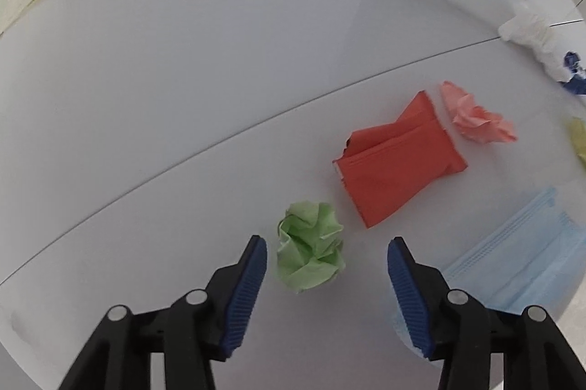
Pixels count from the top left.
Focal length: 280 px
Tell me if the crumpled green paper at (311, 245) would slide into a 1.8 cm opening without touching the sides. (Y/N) N
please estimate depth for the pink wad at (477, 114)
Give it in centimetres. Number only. 16
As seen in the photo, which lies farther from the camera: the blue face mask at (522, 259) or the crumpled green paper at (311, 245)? blue face mask
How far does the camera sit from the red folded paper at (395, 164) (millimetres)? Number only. 142
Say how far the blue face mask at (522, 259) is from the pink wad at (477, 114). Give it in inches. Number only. 4
